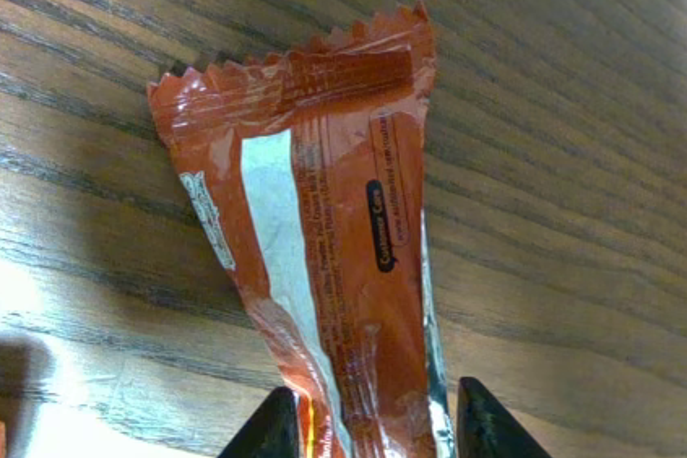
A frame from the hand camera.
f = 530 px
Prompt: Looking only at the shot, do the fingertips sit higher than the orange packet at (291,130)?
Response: no

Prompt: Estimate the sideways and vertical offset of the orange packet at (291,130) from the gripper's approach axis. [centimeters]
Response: left by 1.2 centimeters / up by 5.1 centimeters

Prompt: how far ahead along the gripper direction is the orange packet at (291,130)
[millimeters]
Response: about 13 millimeters

